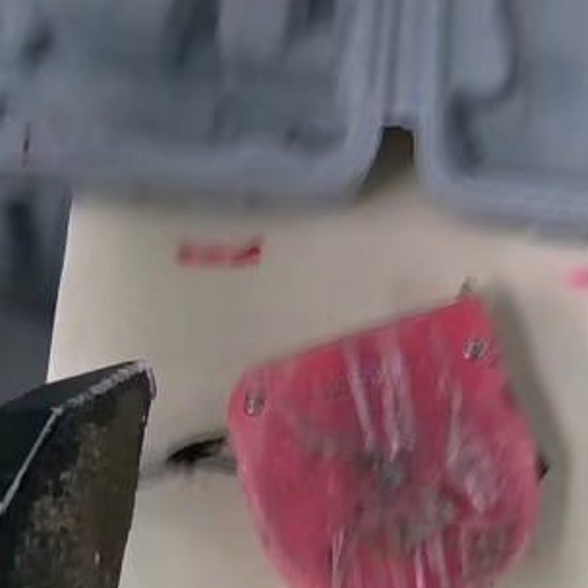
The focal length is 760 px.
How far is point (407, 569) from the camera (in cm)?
14.7
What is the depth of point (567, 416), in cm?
17.3
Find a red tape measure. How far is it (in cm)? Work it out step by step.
Position in the image: (385, 467)
Edge pixels: (254, 520), (527, 425)
Apparent size = √((527 - 254)² + (520 - 425)²) = 289 px
Real size ≈ 5.8 cm
Distance from the camera = focal length · real size / apparent size = 760 · 5.8 / 289 = 15.3 cm
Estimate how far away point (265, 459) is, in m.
0.15
